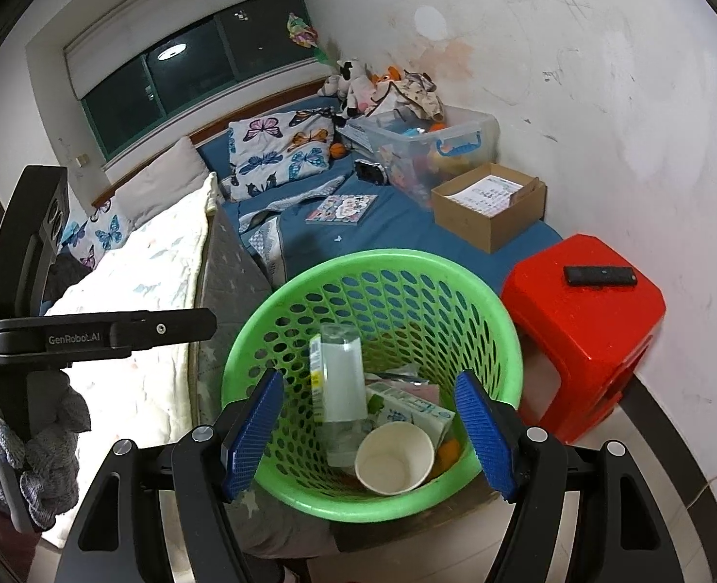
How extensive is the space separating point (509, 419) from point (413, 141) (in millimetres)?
786

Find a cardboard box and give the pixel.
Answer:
(488, 210)

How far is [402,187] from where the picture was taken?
0.945 metres

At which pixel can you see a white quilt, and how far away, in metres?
(148, 284), 0.385 metres

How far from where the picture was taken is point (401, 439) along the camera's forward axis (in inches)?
9.98

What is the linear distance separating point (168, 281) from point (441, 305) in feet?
1.206

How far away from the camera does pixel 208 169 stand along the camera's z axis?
1.487 metres

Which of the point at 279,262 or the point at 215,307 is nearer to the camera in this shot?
the point at 215,307

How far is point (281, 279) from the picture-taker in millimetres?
840

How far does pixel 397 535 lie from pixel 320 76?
2.646m

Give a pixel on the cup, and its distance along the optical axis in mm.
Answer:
(395,459), 241 mm

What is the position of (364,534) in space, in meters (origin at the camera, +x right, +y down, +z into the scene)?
(0.005, 0.337, 0.315)

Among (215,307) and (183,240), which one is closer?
(215,307)

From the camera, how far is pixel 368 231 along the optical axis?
0.862 metres

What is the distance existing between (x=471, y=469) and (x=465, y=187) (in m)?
0.796

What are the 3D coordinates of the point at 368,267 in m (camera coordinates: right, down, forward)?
(0.012, -0.027, 0.341)

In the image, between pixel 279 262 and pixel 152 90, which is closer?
pixel 279 262

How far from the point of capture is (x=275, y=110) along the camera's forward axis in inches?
61.82

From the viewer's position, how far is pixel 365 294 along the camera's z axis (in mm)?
364

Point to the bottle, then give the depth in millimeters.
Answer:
(340, 385), 324 millimeters

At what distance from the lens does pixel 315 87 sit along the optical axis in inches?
64.80
